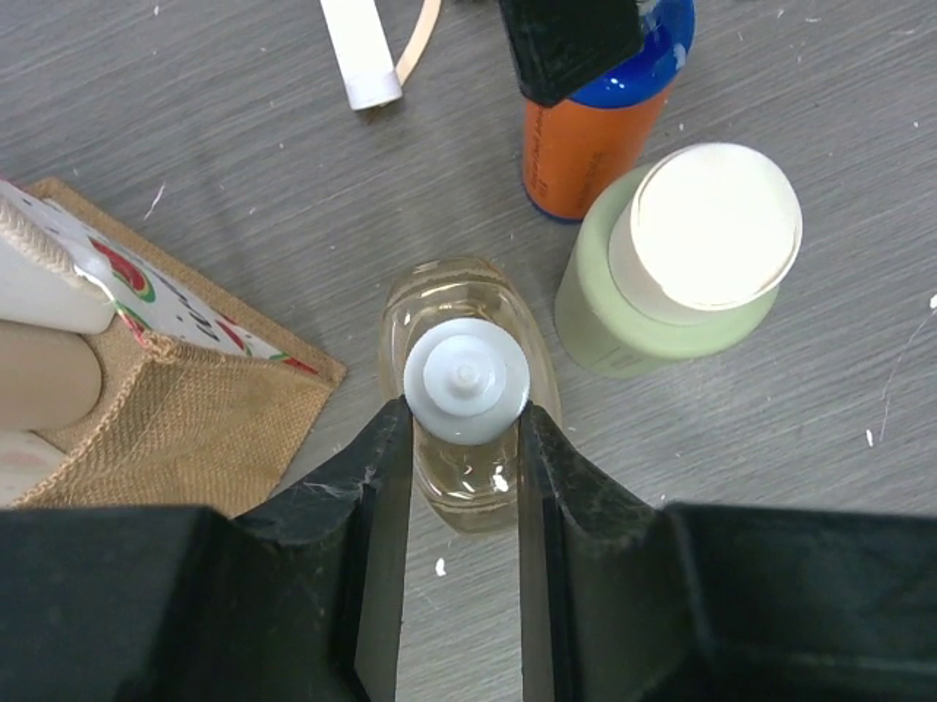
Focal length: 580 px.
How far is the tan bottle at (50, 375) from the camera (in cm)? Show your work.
Real size ≈ 5.4 cm
Edges: (50, 329), (50, 427)
Size in pixels = 427 − 329 = 98 px
Distance = focal length × real size ÷ size in pixels = 580 × 5.4 ÷ 98 = 32.0 cm
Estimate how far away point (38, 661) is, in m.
0.030
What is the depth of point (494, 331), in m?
0.139
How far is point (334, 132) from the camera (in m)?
0.336
